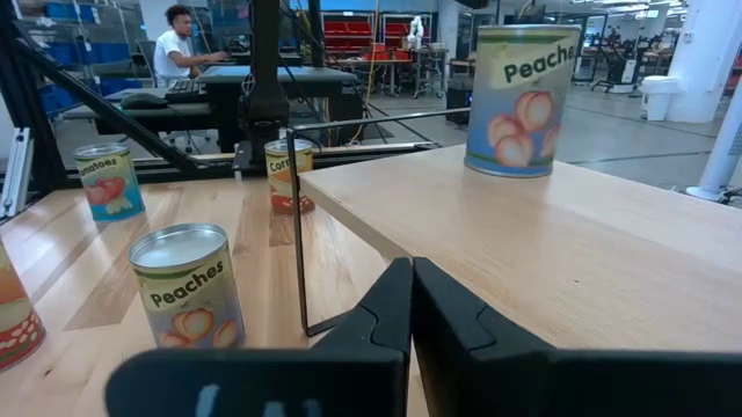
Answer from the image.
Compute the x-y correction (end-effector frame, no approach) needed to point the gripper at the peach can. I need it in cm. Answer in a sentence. Move the gripper 8.2 cm to the right and 4.0 cm up.
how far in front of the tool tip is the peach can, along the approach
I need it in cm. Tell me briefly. Something like 15.7 cm.
